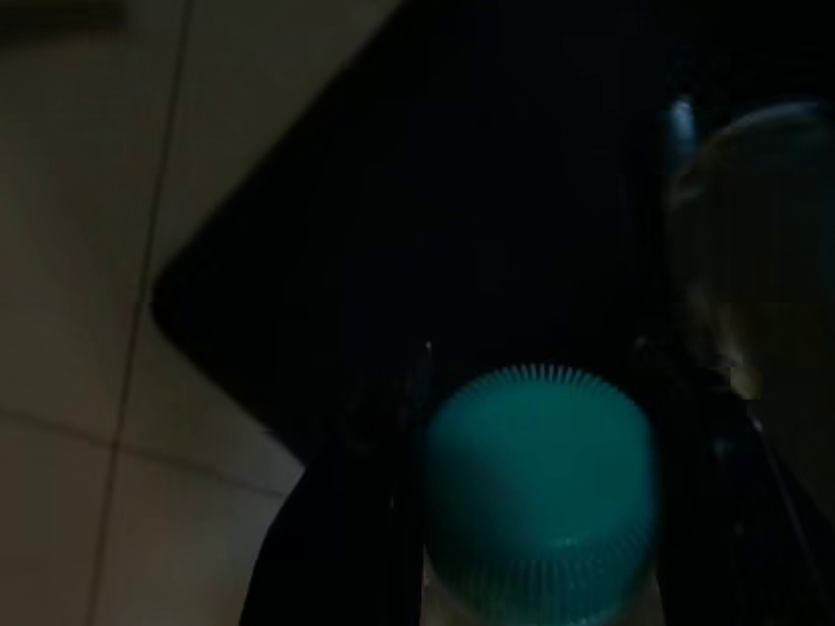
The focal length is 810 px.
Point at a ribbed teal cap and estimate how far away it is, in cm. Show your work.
Position in the image: (538, 452)
Endpoints: (427, 505), (656, 499)
Span in the image = √((656 - 427)² + (505 - 499)²) = 229 px
True span ≈ 2.4 cm
Distance = focal length · true span / span in the image = 810 · 2.4 / 229 = 8.5 cm
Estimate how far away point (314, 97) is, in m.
0.637
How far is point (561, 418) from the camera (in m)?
0.089
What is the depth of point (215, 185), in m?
0.674
